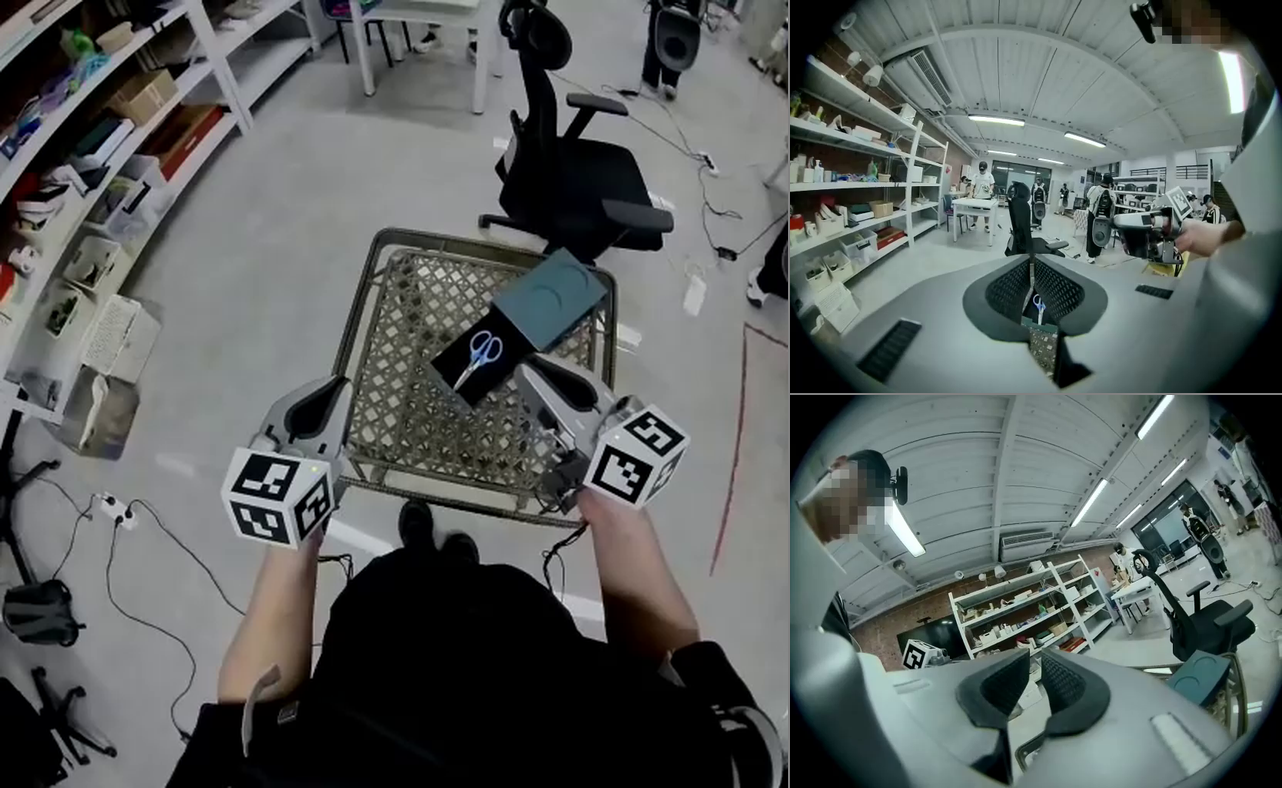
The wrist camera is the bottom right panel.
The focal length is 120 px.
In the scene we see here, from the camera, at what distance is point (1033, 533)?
2.317 m

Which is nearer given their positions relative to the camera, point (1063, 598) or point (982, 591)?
point (982, 591)

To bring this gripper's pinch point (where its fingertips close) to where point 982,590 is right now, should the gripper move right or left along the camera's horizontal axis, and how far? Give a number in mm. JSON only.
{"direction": "left", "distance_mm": 907}

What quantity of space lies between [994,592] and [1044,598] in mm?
1182

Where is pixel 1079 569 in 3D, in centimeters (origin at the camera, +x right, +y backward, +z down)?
(127.1, -338.2, -64.5)

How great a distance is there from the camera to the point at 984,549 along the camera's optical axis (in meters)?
2.326

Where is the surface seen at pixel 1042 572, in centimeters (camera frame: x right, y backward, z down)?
(11.4, -230.6, -38.0)

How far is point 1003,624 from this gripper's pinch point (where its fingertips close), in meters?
1.798

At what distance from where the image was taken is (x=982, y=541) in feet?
6.829

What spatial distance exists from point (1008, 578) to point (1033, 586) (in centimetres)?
64.4

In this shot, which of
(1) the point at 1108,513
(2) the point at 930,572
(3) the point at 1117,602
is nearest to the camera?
(3) the point at 1117,602

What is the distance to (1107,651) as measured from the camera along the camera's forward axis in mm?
1648

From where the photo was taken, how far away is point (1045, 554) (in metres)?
3.138

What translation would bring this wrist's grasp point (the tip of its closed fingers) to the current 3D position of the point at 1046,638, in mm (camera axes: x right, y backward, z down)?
(156, -1781, 765)

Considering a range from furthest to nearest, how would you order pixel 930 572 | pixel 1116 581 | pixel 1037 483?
1. pixel 1116 581
2. pixel 930 572
3. pixel 1037 483

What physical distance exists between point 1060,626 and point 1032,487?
2378 mm

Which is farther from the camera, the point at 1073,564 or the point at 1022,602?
the point at 1073,564

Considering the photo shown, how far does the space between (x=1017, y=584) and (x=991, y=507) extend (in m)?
1.439

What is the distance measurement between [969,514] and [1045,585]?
2.069 metres

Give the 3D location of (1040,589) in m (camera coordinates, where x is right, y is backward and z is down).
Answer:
(0.064, -2.181, -0.023)

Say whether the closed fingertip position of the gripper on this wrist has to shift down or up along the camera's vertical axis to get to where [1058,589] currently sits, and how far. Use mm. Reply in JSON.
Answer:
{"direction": "up", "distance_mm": 94}

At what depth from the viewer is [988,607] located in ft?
7.314

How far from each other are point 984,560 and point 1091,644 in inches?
119.35

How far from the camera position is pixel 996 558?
101.68 inches

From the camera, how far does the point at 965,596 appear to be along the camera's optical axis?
1.671 m

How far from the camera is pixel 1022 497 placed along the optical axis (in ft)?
5.237

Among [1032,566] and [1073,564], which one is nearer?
[1032,566]
